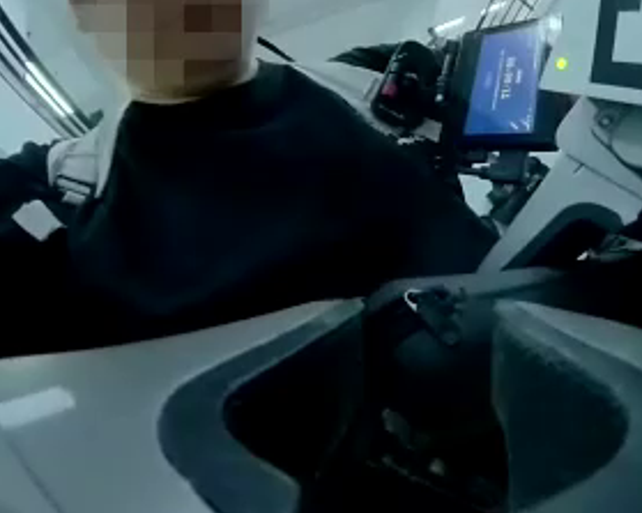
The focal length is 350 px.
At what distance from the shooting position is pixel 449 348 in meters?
0.107

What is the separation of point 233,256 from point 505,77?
204 mm

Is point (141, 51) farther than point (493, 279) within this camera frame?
Yes

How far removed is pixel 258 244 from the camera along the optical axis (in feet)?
0.665

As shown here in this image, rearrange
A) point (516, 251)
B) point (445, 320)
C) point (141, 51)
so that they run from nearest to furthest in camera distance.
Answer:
1. point (445, 320)
2. point (516, 251)
3. point (141, 51)

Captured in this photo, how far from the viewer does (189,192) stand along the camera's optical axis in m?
0.222

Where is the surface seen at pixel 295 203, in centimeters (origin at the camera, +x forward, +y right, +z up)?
(21.7, -1.6, 3.1)

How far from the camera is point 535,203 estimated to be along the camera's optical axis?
0.138 meters

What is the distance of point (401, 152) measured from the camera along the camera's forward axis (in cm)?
23.5

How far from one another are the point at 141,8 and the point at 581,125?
274 mm

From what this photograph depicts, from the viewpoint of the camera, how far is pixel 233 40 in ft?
0.774

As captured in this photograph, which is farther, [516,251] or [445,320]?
[516,251]

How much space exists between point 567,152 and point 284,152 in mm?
177

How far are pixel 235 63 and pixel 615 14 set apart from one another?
10.28 inches

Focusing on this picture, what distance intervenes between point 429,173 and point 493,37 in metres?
0.117

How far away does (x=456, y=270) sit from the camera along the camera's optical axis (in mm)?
204

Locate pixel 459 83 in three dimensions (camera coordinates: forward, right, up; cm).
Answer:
(22.2, 9.9, 12.5)

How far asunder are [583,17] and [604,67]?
0.021m

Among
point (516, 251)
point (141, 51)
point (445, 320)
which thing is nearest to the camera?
point (445, 320)

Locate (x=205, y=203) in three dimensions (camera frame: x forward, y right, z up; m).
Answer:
(0.217, -0.070, 0.029)

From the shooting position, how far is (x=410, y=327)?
0.370 feet

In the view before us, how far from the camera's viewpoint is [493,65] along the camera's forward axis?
0.198m

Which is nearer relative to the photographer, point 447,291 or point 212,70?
point 447,291
